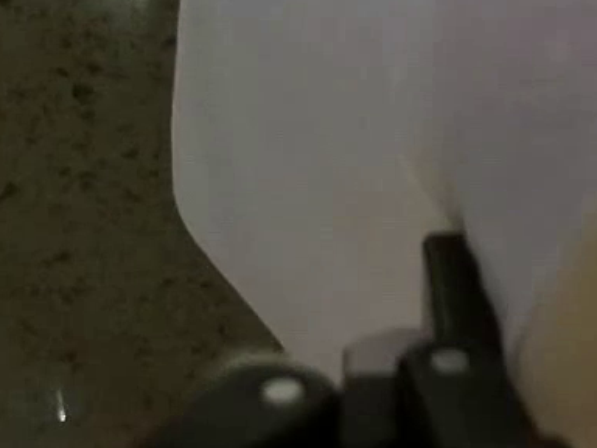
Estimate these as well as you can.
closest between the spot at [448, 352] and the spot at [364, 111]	spot at [448, 352]
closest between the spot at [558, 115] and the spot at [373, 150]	spot at [558, 115]
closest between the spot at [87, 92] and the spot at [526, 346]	spot at [526, 346]
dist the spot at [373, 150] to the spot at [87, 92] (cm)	41.7
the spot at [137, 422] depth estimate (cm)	71.7
